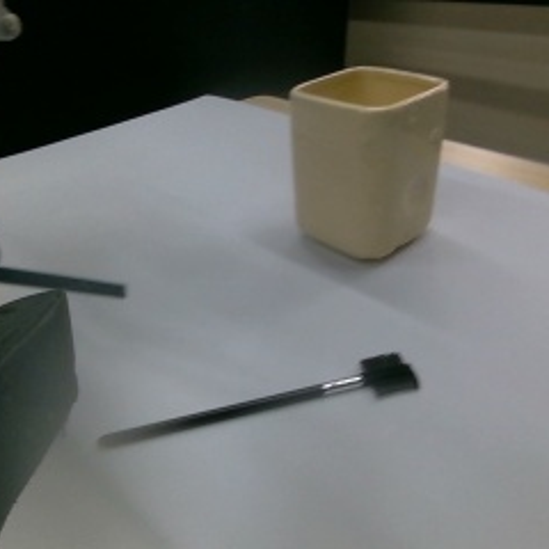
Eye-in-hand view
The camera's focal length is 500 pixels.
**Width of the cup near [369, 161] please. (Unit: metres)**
Probably around 0.096m.

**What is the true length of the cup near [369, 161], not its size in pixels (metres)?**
My estimate is 0.140m.

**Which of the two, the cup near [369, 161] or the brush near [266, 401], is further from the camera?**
It's the cup.

